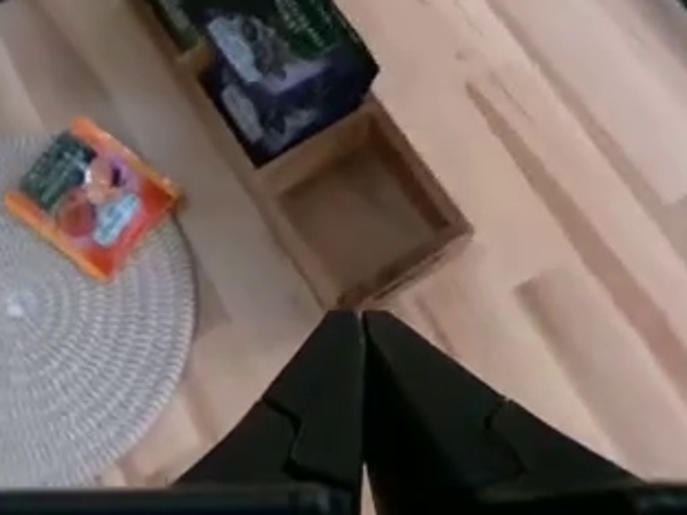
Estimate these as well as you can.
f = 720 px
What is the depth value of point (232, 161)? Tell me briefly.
The z-distance from the camera to point (232, 161) is 39.6 cm.
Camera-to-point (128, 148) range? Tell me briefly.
Point (128, 148) is at a depth of 40.4 cm.
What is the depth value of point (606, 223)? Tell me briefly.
In camera coordinates, point (606, 223) has a depth of 39.5 cm.
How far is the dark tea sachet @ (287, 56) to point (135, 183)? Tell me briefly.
The segment joining the dark tea sachet @ (287, 56) and point (135, 183) has a length of 11.8 cm.
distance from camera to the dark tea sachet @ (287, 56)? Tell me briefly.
Relative to the camera, the dark tea sachet @ (287, 56) sits at a depth of 33.2 cm.
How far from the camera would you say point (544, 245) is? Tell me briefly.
Point (544, 245) has a depth from the camera of 39.2 cm.
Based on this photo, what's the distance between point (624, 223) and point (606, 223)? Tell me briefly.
The vector from point (624, 223) to point (606, 223) has a length of 0.9 cm.
